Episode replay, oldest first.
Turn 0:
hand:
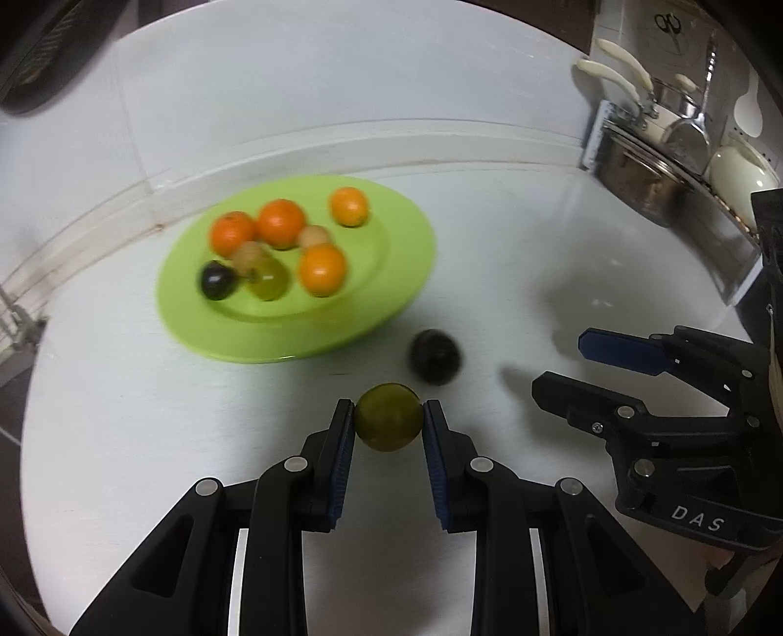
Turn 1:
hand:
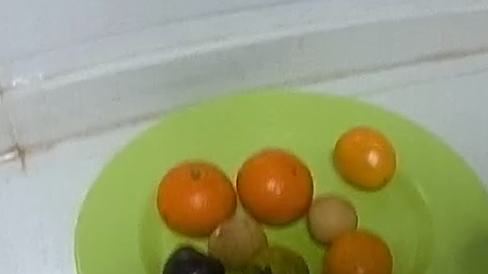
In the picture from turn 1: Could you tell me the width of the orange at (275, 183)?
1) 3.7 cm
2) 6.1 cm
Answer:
1) 3.7 cm
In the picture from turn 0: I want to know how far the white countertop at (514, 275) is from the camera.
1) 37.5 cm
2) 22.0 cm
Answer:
2) 22.0 cm
